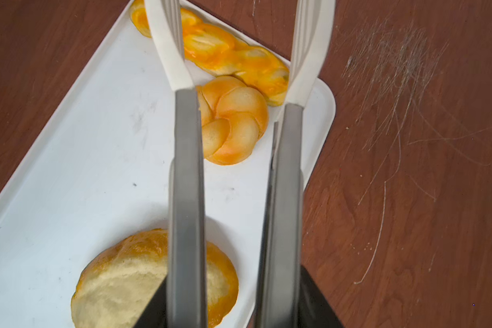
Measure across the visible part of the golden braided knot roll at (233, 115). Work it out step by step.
Physical size ≈ 8.4 cm
Endpoints: (230, 76), (238, 162)
Apparent size = √((238 − 230)² + (162 − 76)²) = 86 px
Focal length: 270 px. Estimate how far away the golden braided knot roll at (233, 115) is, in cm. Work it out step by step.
Depth = focal length × physical size ÷ apparent size = 270 × 8.4 ÷ 86 = 26.4 cm
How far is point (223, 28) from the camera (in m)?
0.32
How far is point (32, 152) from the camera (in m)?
0.27
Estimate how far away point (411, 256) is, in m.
0.31
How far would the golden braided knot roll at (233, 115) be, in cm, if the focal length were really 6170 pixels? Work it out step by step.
Depth = focal length × physical size ÷ apparent size = 6170 × 8.4 ÷ 86 = 602.7 cm
